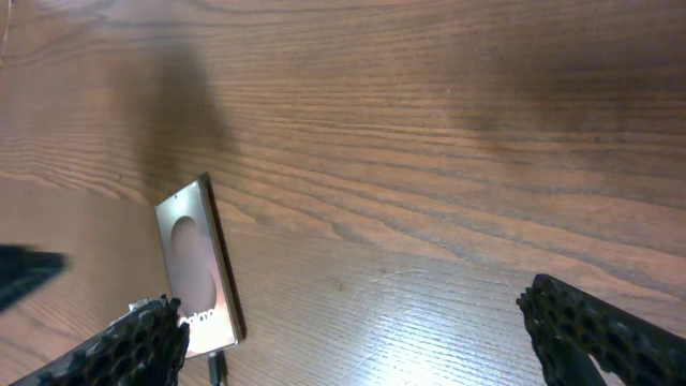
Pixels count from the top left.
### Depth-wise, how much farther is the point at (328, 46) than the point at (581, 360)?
I'd say 9 inches.

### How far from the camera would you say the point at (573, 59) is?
About 8 inches.

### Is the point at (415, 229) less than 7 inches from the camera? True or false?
False.

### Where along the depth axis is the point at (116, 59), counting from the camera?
That's 18 inches.

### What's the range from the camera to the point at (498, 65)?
It's roughly 9 inches from the lens.

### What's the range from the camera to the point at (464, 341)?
About 9 inches from the camera.

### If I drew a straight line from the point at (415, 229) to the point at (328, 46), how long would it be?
Around 7 inches.

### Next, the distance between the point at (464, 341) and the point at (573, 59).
Best guess: 7 inches.

